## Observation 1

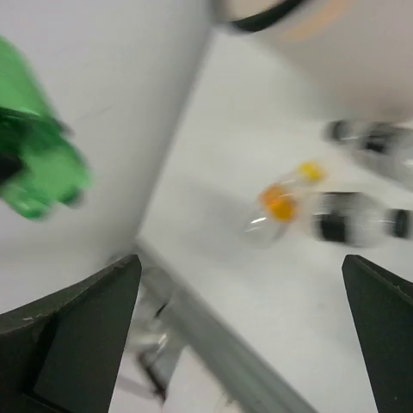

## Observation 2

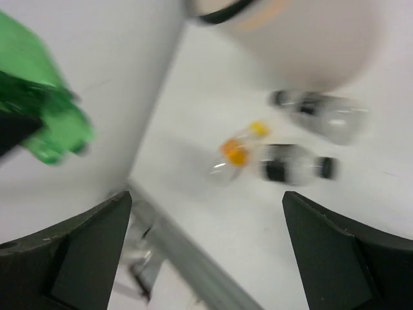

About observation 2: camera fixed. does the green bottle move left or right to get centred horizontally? right
